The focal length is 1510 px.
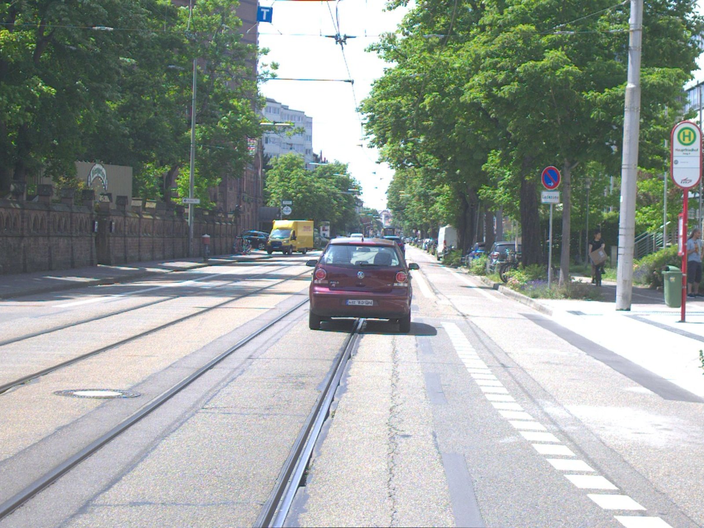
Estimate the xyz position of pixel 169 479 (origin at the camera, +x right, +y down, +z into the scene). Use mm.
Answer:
(-1113, 1304, 9188)

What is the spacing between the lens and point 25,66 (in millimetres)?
55294

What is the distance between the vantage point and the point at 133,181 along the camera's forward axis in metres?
74.2

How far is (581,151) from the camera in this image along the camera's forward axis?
3957cm

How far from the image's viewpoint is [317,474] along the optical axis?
9.69 m

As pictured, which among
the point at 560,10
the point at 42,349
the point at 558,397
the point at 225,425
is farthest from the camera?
the point at 560,10

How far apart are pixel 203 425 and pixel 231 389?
9.59 ft

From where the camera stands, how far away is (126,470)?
31.1 feet

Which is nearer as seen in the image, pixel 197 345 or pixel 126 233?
pixel 197 345

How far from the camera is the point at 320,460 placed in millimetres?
10222

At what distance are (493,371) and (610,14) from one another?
24695 millimetres

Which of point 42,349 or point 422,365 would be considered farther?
point 42,349

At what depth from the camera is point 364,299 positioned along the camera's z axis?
896 inches

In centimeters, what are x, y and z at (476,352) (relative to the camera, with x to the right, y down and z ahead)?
(166, 117, 2008)

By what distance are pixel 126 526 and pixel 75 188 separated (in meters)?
51.4

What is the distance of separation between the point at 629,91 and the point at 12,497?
31176mm

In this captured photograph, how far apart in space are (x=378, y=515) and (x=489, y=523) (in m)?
0.63

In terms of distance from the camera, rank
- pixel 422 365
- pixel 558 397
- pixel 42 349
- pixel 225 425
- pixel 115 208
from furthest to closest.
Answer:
pixel 115 208
pixel 42 349
pixel 422 365
pixel 558 397
pixel 225 425

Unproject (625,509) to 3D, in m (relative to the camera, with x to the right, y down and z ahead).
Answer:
(1.56, 1.39, 8.59)

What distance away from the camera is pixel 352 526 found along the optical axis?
26.1 feet

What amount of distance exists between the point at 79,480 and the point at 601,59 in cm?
3349

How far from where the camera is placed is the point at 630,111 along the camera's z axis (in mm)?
38271
